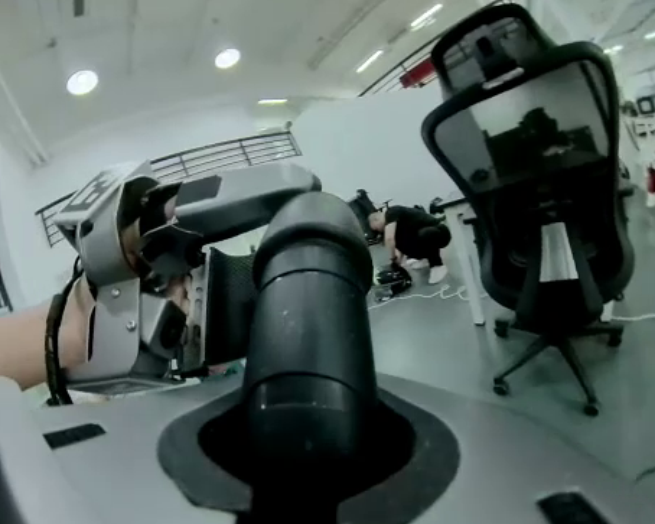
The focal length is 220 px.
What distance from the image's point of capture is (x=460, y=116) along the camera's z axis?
0.471 metres

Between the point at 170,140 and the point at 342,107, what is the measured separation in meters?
4.012

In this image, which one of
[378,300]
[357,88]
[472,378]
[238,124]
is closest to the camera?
[472,378]

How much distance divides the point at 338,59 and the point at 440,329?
886.1cm

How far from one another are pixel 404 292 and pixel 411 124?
3421 millimetres

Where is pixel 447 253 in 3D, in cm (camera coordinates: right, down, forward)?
(146.8, -10.5, 249.8)

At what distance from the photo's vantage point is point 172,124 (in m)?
3.893

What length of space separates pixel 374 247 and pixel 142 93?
6303 millimetres

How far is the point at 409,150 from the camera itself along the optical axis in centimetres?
394.7

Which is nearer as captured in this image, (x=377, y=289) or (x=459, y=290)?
(x=459, y=290)

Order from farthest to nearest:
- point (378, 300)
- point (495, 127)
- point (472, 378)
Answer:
point (378, 300) → point (472, 378) → point (495, 127)

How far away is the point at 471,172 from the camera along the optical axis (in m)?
0.569

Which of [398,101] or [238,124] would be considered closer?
[398,101]

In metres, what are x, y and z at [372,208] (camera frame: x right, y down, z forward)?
(0.949, -1.110, 4.443)

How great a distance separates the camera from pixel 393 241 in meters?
2.187

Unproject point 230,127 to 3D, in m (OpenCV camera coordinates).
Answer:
(-2.504, -3.532, 4.862)

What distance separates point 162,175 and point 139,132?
4.187 ft

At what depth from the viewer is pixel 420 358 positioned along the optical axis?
3.965 ft

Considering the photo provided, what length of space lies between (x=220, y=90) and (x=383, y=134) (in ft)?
14.373

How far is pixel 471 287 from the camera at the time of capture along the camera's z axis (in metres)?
1.195

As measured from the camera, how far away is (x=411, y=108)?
3.544 meters

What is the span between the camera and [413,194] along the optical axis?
4.261 meters
